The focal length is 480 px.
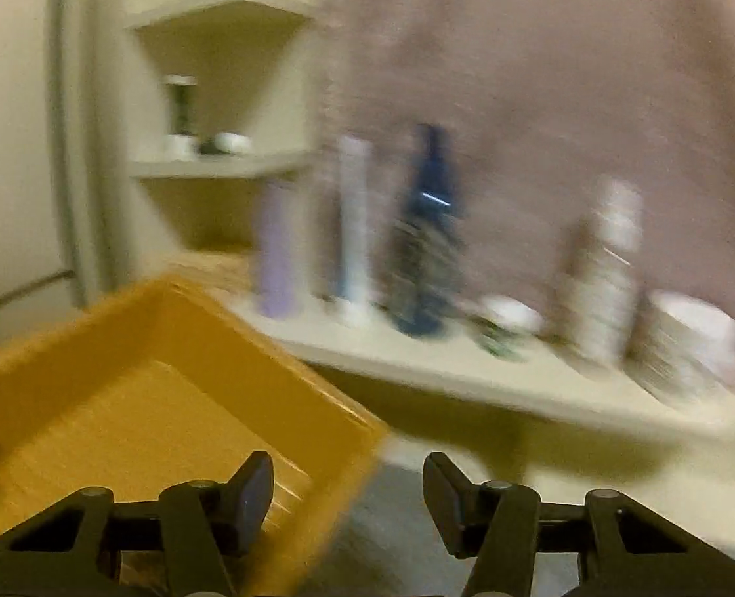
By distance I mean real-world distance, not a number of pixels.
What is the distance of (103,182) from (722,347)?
1.968 ft

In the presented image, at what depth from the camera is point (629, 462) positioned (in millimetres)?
353

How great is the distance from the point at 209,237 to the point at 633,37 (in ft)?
1.312

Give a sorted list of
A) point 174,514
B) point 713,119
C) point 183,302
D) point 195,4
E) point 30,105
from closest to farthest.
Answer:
1. point 174,514
2. point 713,119
3. point 195,4
4. point 183,302
5. point 30,105

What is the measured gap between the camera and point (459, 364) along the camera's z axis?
319 mm

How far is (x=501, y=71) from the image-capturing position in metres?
0.300

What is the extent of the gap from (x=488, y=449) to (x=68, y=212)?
19.64 inches

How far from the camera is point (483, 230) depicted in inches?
13.51

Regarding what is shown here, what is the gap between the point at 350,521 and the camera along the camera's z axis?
0.986 ft

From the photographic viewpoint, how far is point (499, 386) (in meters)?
0.295

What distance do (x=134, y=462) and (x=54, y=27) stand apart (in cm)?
46.8

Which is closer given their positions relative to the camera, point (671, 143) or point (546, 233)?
point (671, 143)

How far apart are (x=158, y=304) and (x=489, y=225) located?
0.252 metres

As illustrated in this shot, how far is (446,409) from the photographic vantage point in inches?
16.24

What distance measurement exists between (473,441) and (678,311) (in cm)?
20.0

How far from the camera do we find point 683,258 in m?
0.288

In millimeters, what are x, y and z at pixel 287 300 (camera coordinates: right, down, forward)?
(-62, 1, 381)

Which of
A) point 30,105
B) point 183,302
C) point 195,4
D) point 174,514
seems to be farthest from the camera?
point 30,105

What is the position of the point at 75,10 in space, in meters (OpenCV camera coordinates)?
(-0.316, -0.329, 0.401)

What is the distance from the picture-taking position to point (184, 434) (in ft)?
1.063

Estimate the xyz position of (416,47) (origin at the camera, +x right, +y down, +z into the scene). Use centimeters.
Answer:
(3.6, -18.0, 31.6)

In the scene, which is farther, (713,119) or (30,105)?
(30,105)

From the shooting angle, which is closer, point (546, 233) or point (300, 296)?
point (546, 233)
